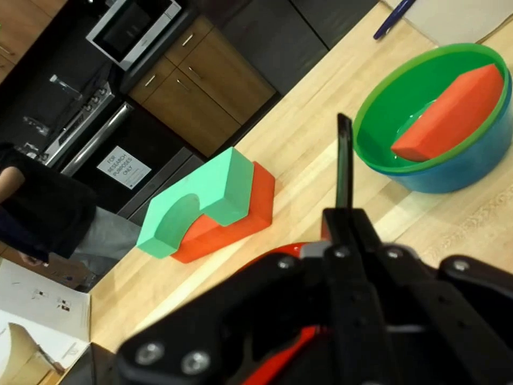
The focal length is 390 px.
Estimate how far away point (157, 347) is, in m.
0.084
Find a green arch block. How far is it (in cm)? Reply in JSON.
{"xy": [201, 197], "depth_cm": 41.7}
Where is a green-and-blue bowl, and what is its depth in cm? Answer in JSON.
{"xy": [447, 176], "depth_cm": 28.0}
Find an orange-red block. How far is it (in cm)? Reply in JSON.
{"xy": [451, 115], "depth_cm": 26.8}
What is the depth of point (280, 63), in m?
2.436
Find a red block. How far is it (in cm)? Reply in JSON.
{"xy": [259, 202], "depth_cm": 43.3}
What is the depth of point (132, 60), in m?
2.477
